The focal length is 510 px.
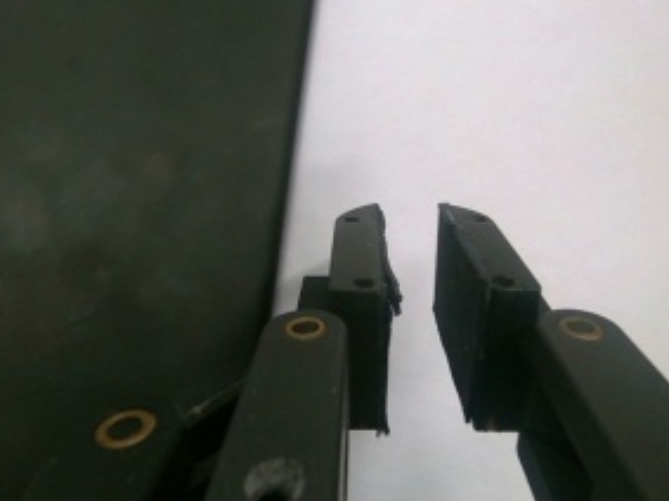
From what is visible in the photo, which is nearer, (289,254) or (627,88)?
(289,254)

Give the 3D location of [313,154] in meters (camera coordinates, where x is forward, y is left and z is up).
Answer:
(0.129, 0.005, 0.024)

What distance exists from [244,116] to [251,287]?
0.128 ft

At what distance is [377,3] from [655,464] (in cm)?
13.9

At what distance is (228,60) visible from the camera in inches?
4.48

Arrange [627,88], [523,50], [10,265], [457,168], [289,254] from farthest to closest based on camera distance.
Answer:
[627,88], [523,50], [457,168], [289,254], [10,265]

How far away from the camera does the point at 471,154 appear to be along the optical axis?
0.152 meters

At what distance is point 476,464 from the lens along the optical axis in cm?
13.1

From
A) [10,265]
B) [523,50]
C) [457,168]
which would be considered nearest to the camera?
[10,265]

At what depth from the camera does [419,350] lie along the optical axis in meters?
0.130

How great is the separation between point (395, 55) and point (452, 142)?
3.0cm

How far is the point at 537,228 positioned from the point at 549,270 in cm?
1.4

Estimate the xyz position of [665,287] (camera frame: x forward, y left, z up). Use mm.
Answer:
(179, -120, -13)

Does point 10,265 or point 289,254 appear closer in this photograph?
point 10,265

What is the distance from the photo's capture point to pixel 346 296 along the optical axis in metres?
0.076

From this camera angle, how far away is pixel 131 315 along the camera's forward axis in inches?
3.88

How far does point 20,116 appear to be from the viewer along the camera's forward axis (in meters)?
0.095

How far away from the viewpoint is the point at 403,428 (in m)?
0.124

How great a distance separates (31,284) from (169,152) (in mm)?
35

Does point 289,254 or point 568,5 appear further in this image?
point 568,5

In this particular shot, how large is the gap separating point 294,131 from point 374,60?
41mm

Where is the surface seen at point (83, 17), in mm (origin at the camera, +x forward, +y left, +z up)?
(102, 49, 46)

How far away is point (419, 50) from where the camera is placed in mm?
152
